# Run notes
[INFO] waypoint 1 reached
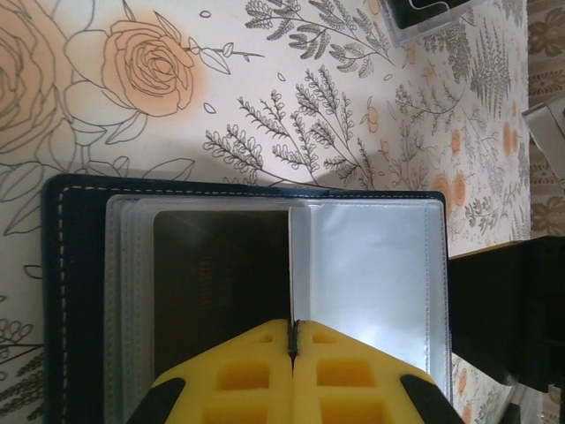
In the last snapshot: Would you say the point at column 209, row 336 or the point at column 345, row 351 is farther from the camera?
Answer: the point at column 209, row 336
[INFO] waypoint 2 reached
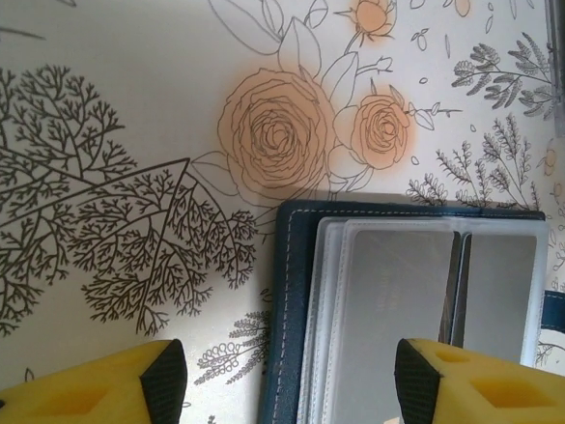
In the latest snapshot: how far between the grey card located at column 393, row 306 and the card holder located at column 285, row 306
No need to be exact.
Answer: 4 cm
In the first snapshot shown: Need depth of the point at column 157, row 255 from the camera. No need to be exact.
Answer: 9 cm
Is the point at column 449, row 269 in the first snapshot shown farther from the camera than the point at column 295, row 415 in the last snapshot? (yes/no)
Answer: yes
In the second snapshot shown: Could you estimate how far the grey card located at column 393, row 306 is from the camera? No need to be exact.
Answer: 13 cm
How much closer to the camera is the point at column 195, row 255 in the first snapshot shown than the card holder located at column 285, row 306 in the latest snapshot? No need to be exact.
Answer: 2 cm
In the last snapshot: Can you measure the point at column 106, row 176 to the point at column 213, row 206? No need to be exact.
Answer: 3 cm
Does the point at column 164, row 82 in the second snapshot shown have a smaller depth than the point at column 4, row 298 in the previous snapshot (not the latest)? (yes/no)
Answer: no
